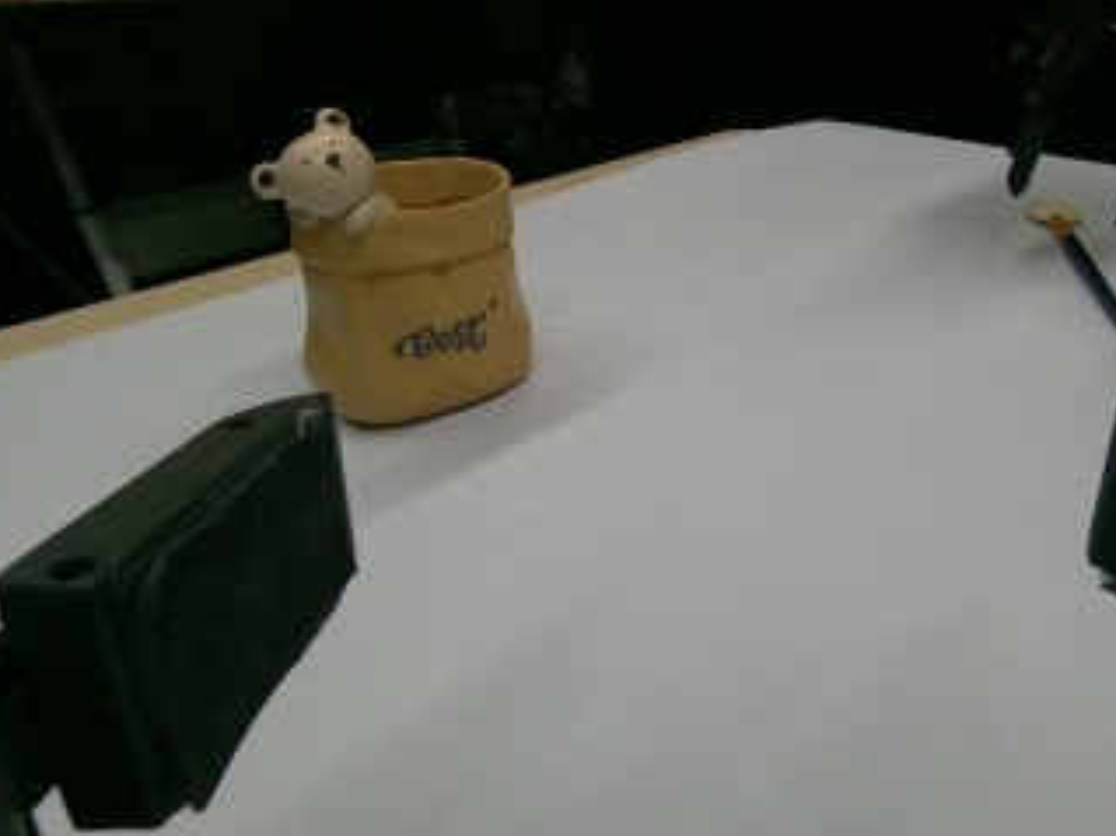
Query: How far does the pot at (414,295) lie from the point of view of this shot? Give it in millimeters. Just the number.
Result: 252
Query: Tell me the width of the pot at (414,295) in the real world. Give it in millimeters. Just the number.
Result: 69
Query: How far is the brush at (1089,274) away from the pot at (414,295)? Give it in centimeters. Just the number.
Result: 31.4
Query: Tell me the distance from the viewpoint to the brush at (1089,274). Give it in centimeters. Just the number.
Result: 36.9
